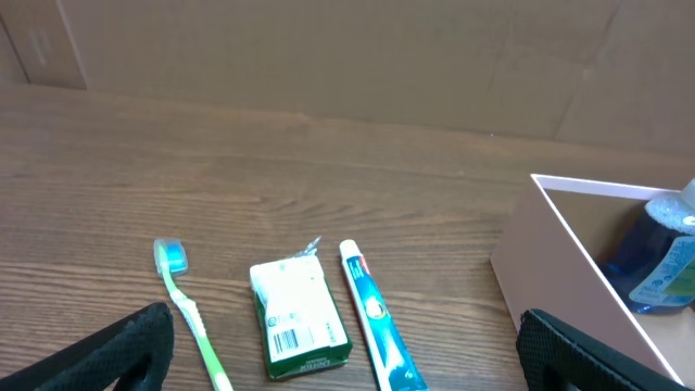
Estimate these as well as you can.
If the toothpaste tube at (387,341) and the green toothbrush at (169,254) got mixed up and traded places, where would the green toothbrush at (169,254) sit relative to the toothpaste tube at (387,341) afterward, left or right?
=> right
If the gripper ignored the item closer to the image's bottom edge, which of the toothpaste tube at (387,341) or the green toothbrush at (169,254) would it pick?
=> the green toothbrush
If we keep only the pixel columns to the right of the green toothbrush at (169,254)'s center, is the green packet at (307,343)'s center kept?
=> yes
